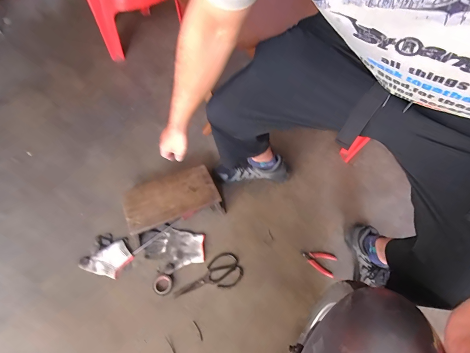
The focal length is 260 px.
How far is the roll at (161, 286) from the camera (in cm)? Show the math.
Edges: (163, 273), (163, 295)
Actual size ≈ 6.9 cm
Apparent size = 295 − 273 = 22 px
Distance = focal length × actual size ÷ apparent size = 260 × 6.9 ÷ 22 = 81.5 cm
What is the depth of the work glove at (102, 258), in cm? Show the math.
Edges: (124, 237), (96, 274)
Actual size ≈ 15.3 cm
Apparent size = √((124 − 96)² + (274 − 237)²) = 46 px
Distance = focal length × actual size ÷ apparent size = 260 × 15.3 ÷ 46 = 86.5 cm
